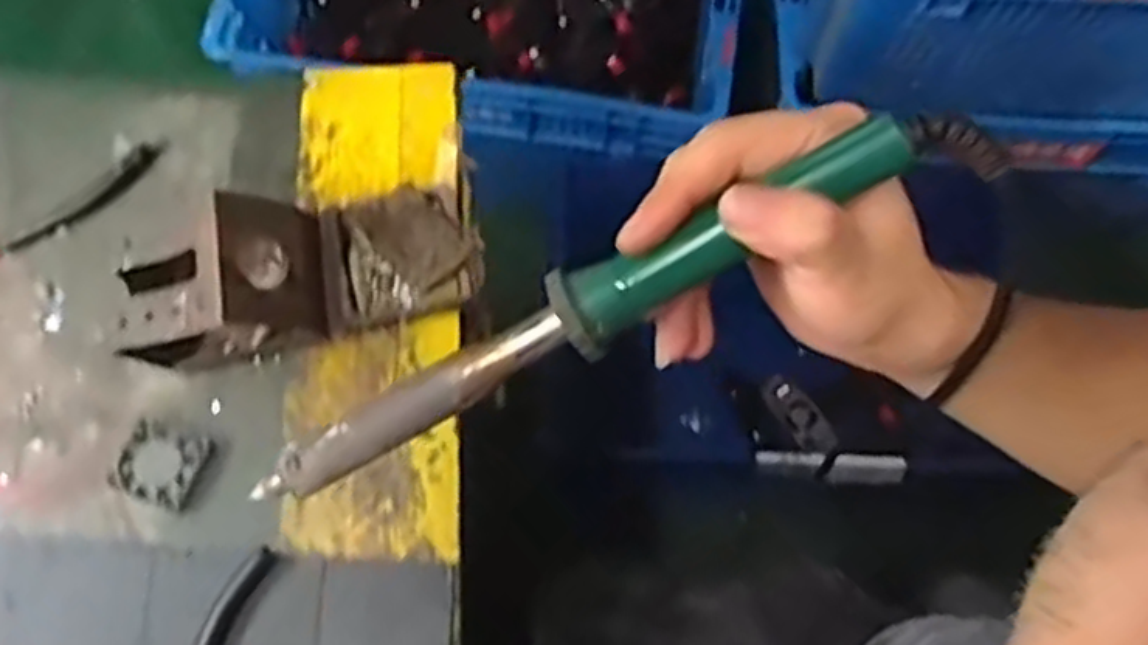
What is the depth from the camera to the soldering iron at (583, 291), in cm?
34.4
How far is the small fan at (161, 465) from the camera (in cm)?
51.5
